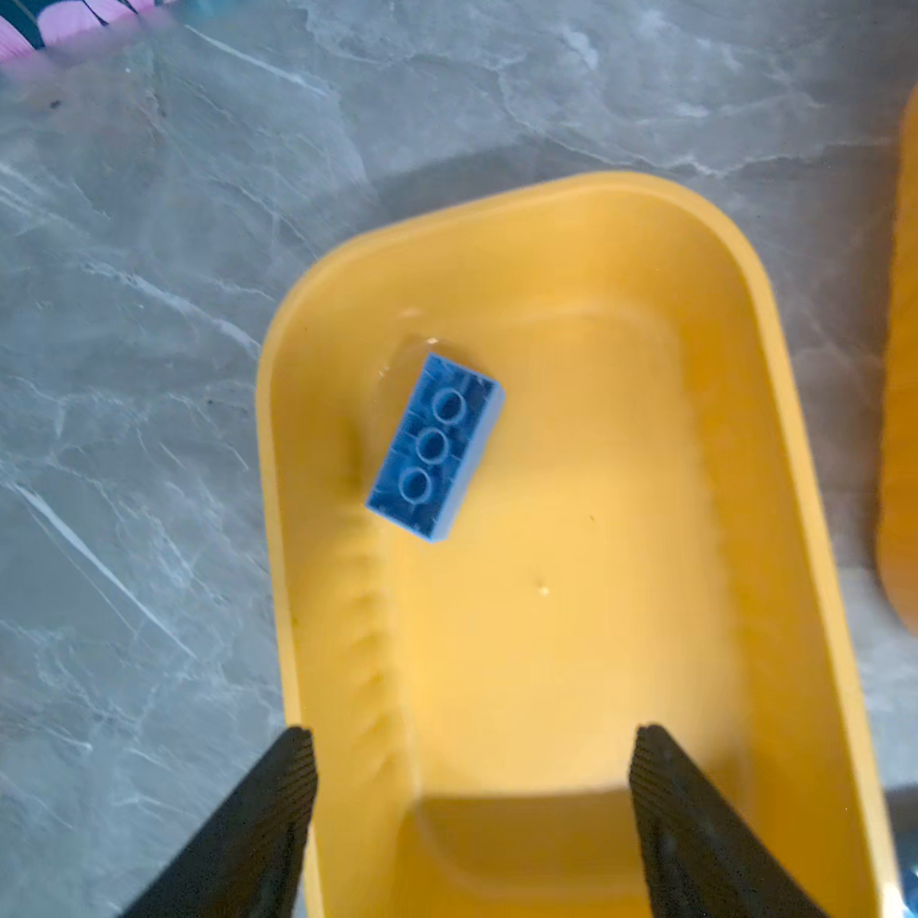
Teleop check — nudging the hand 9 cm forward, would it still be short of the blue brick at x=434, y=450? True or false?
true
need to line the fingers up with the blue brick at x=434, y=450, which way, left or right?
left
